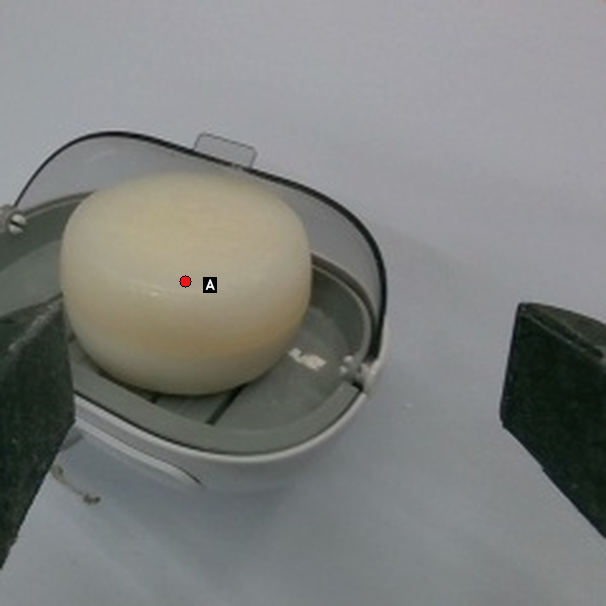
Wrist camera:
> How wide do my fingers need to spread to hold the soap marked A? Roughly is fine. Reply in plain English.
Around 0.06 metres, I'd say.
